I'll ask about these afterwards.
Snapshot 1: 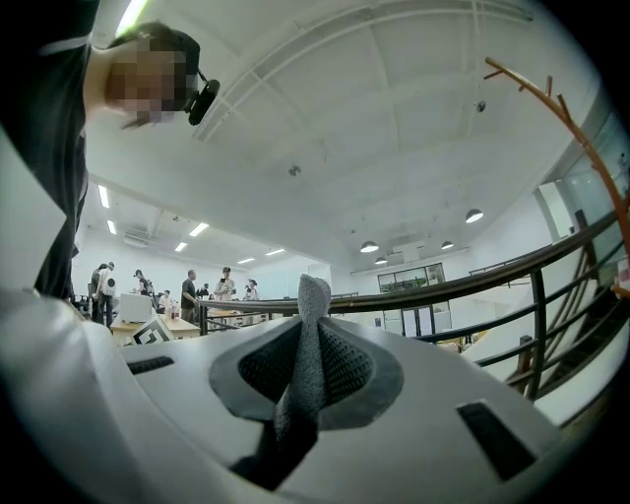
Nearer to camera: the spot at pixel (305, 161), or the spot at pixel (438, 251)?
spot at pixel (305, 161)
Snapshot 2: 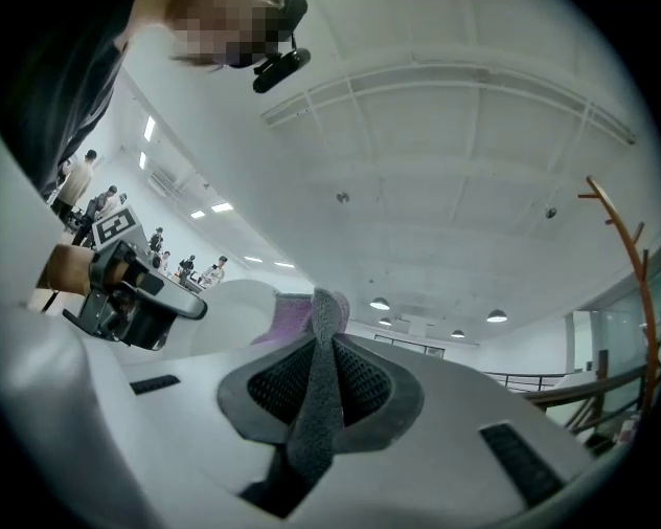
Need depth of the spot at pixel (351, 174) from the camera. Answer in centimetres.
260
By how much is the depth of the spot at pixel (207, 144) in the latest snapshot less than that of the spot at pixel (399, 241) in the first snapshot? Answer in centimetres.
474
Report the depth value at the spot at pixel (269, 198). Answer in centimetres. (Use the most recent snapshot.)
238
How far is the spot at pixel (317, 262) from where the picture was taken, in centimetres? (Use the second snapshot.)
390
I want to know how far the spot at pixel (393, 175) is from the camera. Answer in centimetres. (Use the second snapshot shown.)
237
